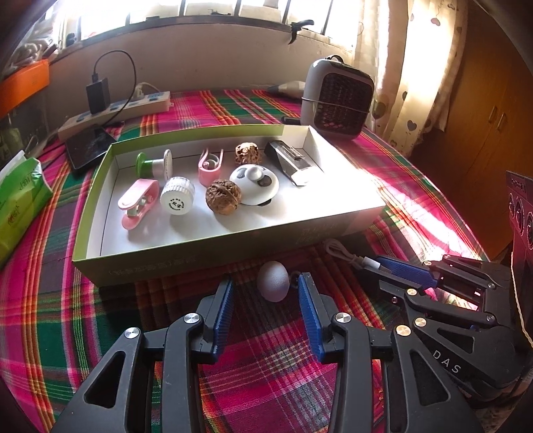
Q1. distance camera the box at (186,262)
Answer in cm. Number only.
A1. 11.9

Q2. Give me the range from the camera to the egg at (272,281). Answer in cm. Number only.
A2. 11.7

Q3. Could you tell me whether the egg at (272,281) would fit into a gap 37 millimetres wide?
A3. Yes

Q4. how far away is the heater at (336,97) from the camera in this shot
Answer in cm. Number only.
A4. 25.2

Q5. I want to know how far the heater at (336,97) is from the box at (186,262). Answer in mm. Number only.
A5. 299

